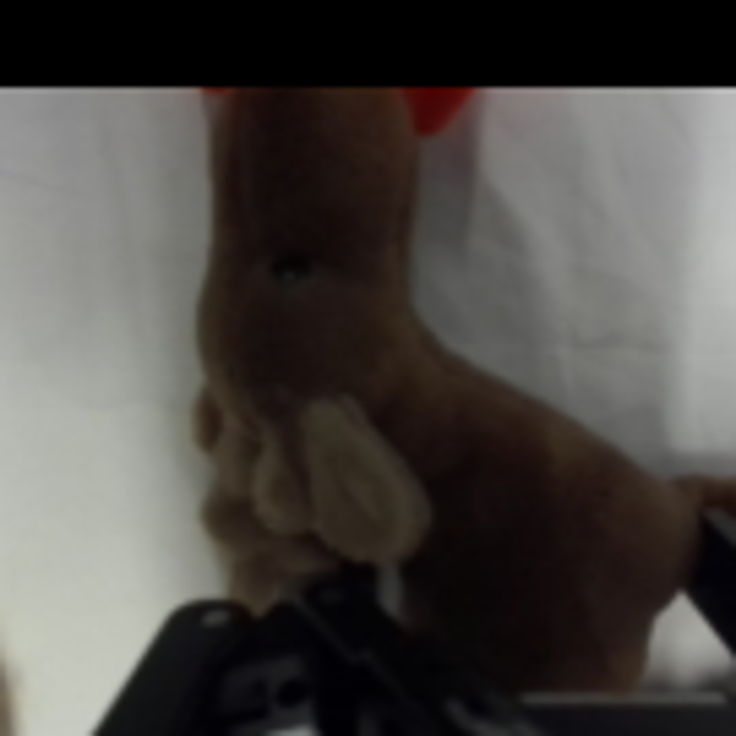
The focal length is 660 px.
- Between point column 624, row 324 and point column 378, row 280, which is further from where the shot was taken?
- Point column 624, row 324
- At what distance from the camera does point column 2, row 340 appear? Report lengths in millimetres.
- 154 millimetres
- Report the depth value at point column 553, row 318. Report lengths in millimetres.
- 160 millimetres
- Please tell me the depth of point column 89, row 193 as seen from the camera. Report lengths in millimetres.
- 153 millimetres
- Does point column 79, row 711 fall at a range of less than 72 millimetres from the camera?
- No
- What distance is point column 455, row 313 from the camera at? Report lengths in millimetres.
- 159 millimetres
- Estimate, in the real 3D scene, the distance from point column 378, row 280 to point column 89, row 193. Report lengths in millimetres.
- 76 millimetres
